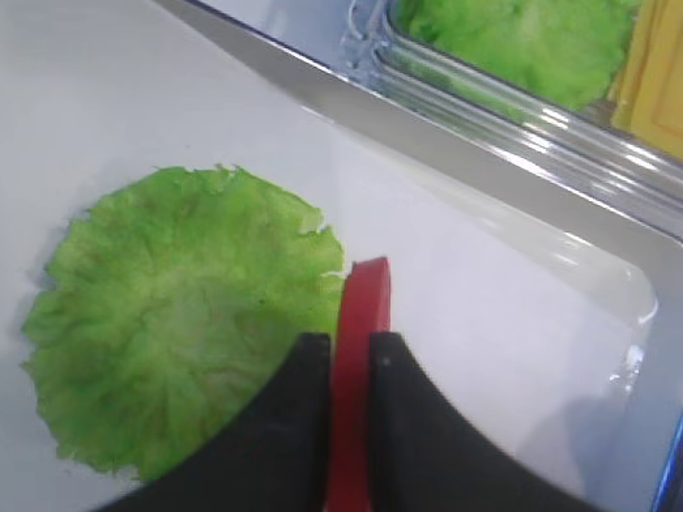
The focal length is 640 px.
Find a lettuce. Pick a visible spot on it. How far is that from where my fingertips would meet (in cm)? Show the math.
Where the fingertips would meet: pixel (350, 381), depth ≈ 12.2 cm
Lettuce: pixel (190, 277), depth ≈ 23.6 cm
Ahead = object depth − fingertip depth = 23.6 − 12.2 = 11.4 cm
Right of the fingertips ≈ -6.0 cm
Down from the fingertips ≈ -1.5 cm
Straight-line distance = √(ahead² + right² + down²) = √(11.4² + (-6.0)² + (-1.5)²) = 13.0 cm
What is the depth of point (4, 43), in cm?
25.4
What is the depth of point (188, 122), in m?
0.262
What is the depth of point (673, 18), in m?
0.270
